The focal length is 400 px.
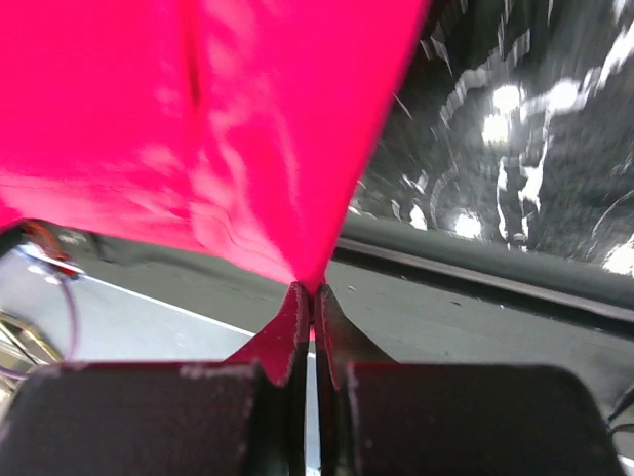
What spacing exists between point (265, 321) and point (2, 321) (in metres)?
0.580

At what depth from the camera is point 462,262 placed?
0.219m

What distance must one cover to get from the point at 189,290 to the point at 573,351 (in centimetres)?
28.7

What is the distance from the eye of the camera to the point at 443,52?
0.502ft

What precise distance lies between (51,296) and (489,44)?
549 millimetres

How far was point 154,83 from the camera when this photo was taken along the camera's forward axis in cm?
21.0

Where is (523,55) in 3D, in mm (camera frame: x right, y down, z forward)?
(74, -65, 143)

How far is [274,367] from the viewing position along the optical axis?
7.5 centimetres

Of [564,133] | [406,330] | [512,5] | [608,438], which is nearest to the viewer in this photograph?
[608,438]

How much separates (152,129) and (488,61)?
6.91 inches

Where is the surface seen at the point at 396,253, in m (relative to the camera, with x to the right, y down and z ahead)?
(0.046, 0.009, 0.234)

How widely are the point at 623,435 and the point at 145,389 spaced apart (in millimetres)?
318

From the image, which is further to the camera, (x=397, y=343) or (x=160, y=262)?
(x=160, y=262)

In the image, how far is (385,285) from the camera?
0.252m

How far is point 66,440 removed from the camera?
0.031 m

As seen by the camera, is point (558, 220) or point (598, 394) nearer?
point (558, 220)

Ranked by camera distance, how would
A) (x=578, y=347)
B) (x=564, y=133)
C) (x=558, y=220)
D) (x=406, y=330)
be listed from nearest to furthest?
1. (x=564, y=133)
2. (x=558, y=220)
3. (x=578, y=347)
4. (x=406, y=330)

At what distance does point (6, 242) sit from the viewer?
1.161ft

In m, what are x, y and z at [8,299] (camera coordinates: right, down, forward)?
(-0.447, 0.089, 0.574)

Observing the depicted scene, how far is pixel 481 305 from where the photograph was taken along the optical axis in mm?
232

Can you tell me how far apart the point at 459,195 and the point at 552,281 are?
69 millimetres

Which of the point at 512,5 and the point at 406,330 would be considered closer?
the point at 512,5

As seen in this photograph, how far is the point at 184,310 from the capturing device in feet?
1.241
